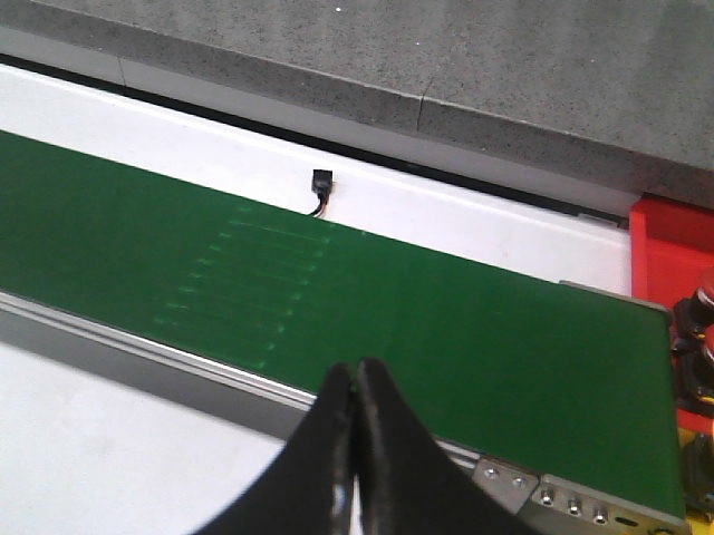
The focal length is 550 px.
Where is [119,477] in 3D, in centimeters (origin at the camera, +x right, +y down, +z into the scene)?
(-14.9, 14.2, 35.2)

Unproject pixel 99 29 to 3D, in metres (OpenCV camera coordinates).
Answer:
(-0.277, -0.246, 0.605)

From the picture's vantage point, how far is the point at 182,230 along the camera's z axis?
0.413m

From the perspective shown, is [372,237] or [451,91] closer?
[372,237]

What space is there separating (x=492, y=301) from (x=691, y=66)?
432 mm

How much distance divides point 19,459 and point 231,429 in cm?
13.4

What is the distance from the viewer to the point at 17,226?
410 mm

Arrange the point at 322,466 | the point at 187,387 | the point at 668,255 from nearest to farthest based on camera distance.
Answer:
the point at 322,466 < the point at 187,387 < the point at 668,255

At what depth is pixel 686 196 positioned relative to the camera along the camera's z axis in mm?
495

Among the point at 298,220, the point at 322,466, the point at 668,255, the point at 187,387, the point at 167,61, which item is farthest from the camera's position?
the point at 167,61

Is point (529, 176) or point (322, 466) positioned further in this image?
point (529, 176)

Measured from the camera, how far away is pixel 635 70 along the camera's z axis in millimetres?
594

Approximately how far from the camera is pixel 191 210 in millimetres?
428

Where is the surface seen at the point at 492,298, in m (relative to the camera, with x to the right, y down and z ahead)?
(0.097, 0.031, 0.385)

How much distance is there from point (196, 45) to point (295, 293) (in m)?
0.334

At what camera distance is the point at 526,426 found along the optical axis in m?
0.320

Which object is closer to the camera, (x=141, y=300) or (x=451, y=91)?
(x=141, y=300)

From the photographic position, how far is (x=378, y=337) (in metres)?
0.357

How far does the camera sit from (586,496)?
11.59 inches

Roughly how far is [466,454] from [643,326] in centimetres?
16.4

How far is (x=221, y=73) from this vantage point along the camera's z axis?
1.911ft

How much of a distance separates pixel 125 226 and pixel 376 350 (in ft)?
0.697

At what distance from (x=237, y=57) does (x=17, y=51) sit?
0.333 meters
